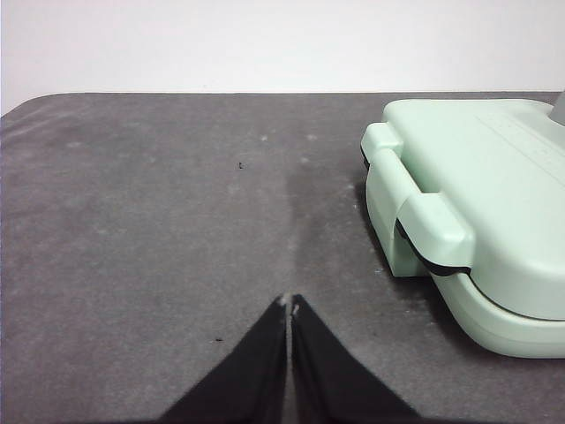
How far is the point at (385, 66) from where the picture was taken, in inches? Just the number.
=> 27.2
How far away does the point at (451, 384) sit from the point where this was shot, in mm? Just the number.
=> 231
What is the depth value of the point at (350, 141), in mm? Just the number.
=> 519
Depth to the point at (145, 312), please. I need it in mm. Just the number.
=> 274
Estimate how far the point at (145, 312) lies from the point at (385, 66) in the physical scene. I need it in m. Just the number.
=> 0.587
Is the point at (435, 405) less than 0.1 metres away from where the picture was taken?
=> No.
